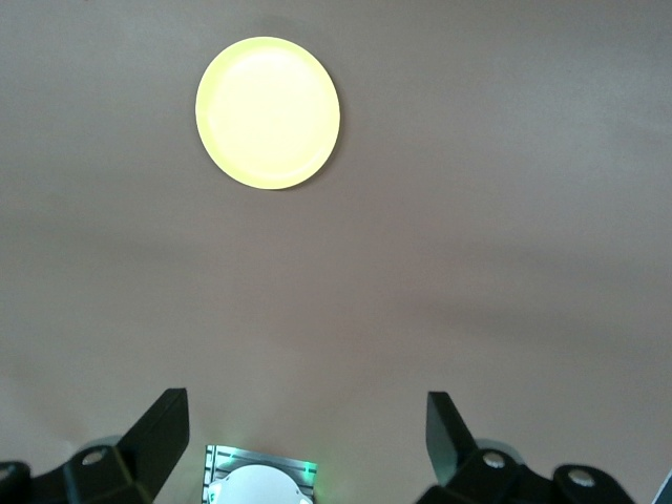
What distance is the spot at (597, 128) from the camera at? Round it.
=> 20 inches
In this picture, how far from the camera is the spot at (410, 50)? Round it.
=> 20 inches
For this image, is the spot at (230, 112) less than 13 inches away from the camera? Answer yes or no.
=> no
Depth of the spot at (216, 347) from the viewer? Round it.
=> 25 inches
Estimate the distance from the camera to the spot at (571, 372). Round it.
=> 24 inches
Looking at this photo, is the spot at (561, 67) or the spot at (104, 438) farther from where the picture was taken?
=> the spot at (104, 438)
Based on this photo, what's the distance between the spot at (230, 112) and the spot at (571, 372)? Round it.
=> 25 inches
